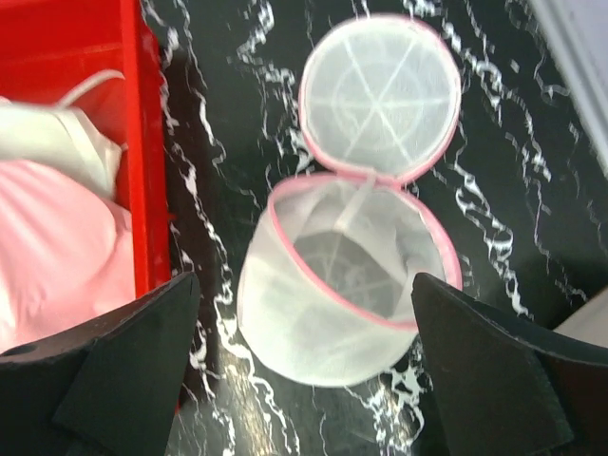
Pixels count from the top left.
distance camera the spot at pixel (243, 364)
37.9 centimetres

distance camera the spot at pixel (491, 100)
36.5 centimetres

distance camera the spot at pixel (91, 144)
37.3 centimetres

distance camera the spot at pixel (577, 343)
7.9 centimetres

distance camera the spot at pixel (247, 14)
40.2 centimetres

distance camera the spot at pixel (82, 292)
34.0 centimetres

